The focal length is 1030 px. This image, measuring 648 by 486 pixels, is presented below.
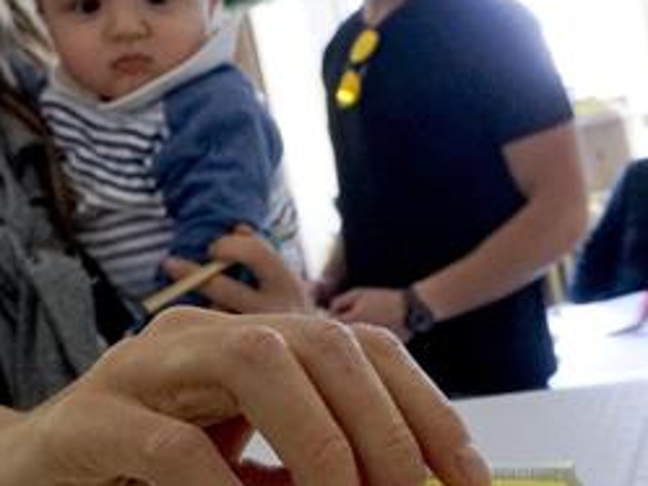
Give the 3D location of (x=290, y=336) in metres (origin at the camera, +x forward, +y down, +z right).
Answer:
(0.37, 0.03, -0.01)

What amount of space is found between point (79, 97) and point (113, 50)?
0.09 meters

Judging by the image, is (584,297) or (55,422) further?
(584,297)

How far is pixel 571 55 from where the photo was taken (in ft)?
11.3

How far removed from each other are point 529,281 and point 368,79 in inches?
13.0

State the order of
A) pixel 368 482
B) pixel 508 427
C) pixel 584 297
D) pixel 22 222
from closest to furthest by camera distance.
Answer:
pixel 368 482 → pixel 508 427 → pixel 22 222 → pixel 584 297

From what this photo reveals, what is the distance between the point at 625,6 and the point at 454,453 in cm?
324

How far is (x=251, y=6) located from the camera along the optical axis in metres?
3.45

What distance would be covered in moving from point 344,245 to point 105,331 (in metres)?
0.66

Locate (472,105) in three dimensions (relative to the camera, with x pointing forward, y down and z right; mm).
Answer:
(1282, -166, 179)

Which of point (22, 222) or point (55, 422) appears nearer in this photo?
point (55, 422)

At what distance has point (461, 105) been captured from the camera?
4.22 ft

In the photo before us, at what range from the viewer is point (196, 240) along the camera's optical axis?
886 mm

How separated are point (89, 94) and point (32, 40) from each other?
2.9 inches

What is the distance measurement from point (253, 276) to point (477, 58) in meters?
0.54

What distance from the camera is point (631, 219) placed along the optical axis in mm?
2984

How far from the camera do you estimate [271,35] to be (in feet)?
11.9

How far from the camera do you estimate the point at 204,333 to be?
37 centimetres

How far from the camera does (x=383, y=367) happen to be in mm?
376

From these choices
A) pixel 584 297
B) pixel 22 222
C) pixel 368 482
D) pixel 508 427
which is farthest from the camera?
pixel 584 297

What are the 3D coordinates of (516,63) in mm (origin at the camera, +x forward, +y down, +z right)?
(1286, -217, 233)

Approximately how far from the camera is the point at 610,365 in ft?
6.72

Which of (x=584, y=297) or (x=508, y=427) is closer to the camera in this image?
(x=508, y=427)
